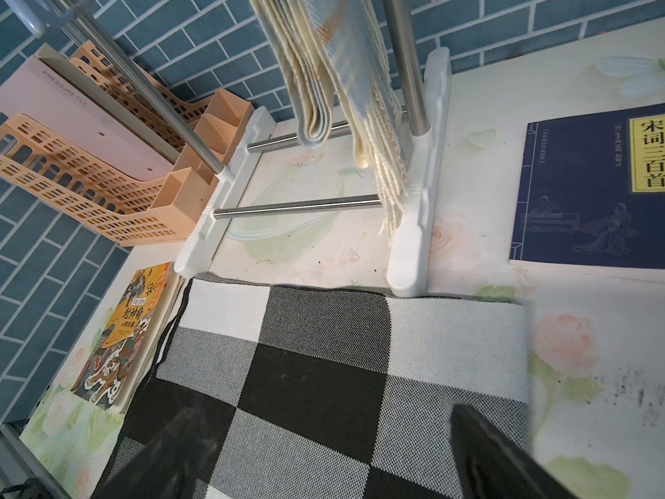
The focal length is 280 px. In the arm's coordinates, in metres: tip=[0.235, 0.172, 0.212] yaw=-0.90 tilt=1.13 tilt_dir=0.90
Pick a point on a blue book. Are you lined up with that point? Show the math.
Blue book: at (612, 198)
Going straight down, the gripper lands at: (420, 451)
Gap right in the picture ≈ 0.216 m
Gap up in the picture ≈ 0.187 m
Picture right, in the arm's axes = (cos(yaw), sin(yaw)) = (cos(-0.90), sin(-0.90)) = (0.622, -0.783)
Picture up, in the arm's axes = (-sin(yaw), cos(yaw)) = (0.783, 0.622)
Move = gap right * picture right + gap up * picture up = 0.216 * (0.622, -0.783) + 0.187 * (0.783, 0.622) = (0.281, -0.053) m
Goal = tip + move = (0.235, 0.172) + (0.281, -0.053) = (0.516, 0.119) m
Length of the move = sqrt(0.281^2 + (-0.053)^2) = 0.286 m
Lined up (within 0.02 m)? 0.286 >= 0.02, so no
